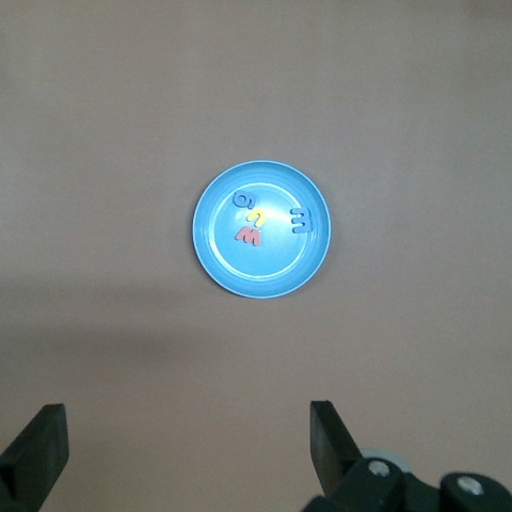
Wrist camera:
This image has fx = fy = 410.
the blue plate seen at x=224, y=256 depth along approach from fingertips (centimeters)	44.7
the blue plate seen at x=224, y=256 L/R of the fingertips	right
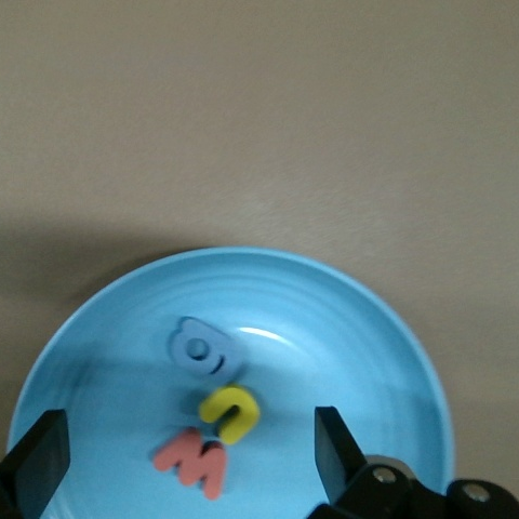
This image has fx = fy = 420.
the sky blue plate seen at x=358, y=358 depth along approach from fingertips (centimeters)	3.3
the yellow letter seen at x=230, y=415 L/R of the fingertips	right
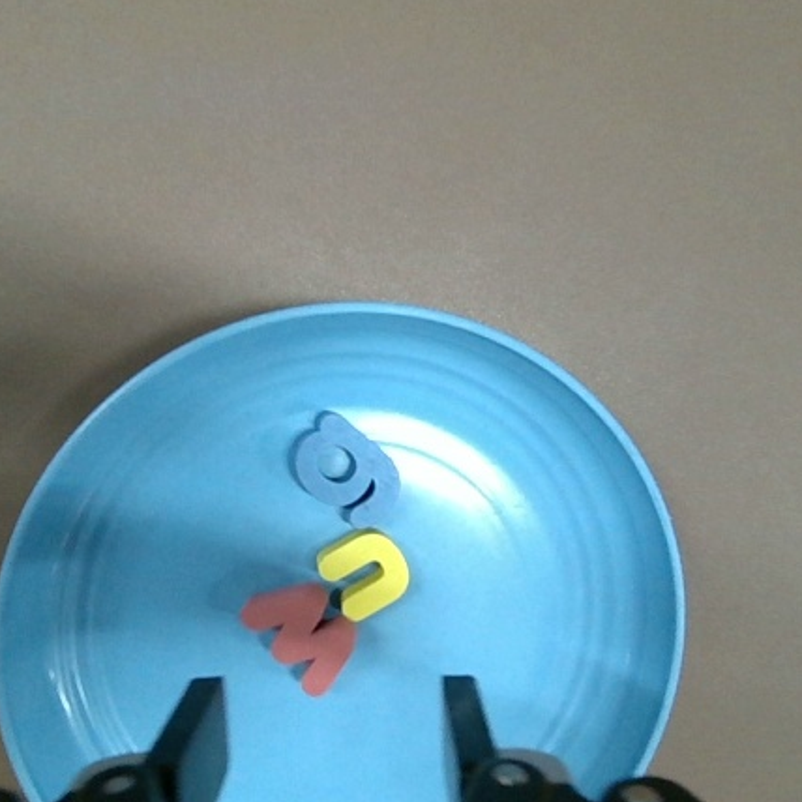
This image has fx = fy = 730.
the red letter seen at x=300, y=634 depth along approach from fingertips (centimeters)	5.2
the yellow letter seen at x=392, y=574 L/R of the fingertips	right
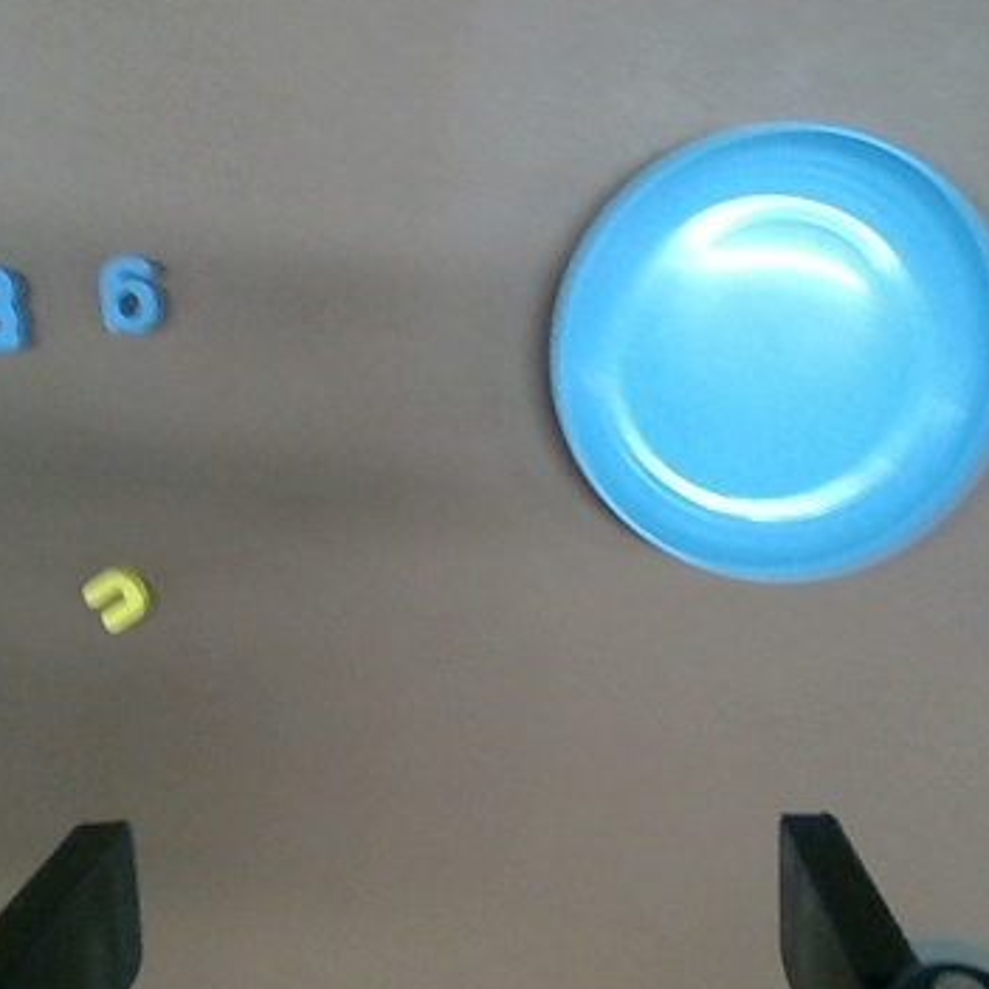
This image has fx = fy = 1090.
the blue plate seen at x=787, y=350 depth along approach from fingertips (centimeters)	32.4
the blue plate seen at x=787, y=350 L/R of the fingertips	right
